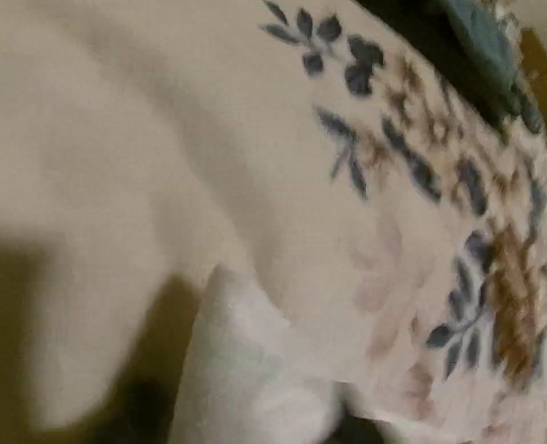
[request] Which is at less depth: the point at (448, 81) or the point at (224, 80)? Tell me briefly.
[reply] The point at (224, 80) is nearer the lens.
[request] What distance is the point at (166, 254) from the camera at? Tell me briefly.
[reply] About 10.3 centimetres.
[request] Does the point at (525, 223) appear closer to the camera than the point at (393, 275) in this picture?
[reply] No.
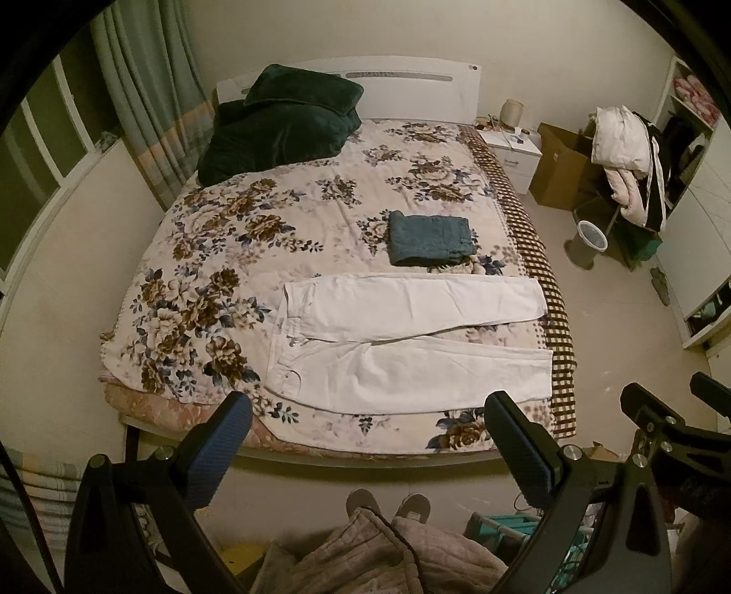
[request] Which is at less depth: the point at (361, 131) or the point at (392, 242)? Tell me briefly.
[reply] The point at (392, 242) is nearer the lens.
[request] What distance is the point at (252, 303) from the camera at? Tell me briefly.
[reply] About 84.1 centimetres.
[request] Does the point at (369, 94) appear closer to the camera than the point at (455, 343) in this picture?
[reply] No.
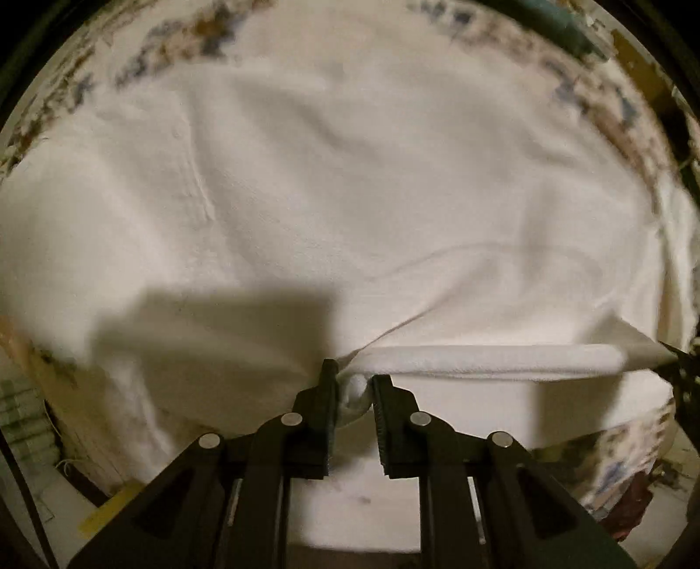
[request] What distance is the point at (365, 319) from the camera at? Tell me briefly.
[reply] About 12.0 centimetres.
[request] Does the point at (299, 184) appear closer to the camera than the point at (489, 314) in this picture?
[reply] Yes.
